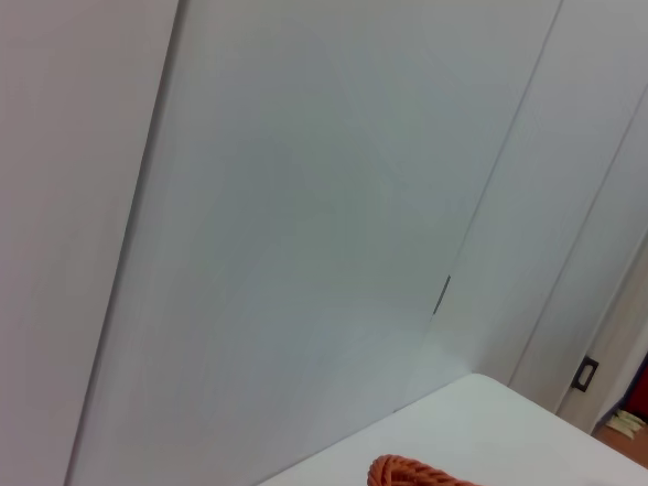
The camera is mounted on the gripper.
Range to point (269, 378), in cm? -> Estimated at 48.7 cm.
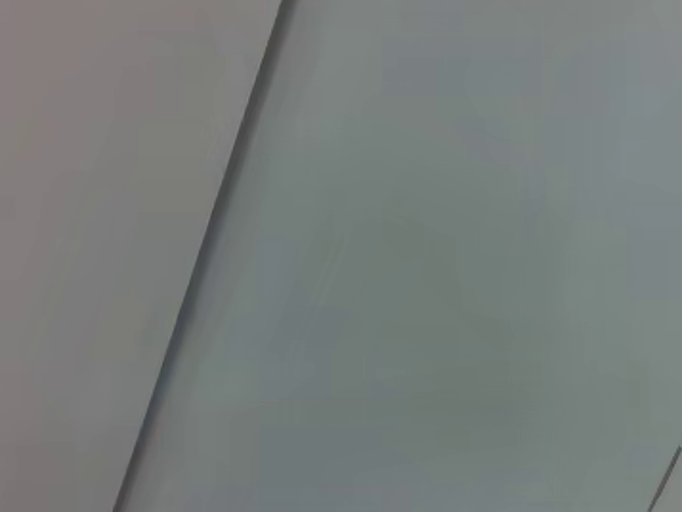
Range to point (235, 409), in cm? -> Estimated at 37.8 cm.
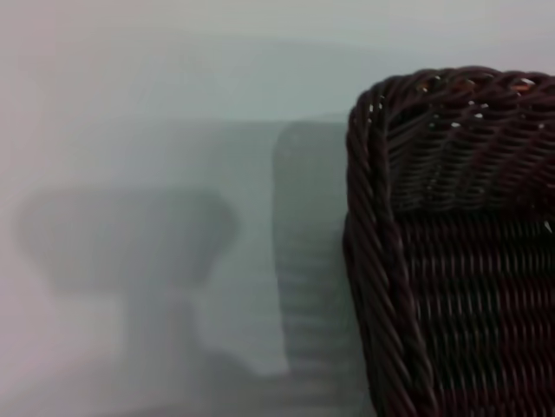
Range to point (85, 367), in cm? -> Estimated at 26.3 cm.
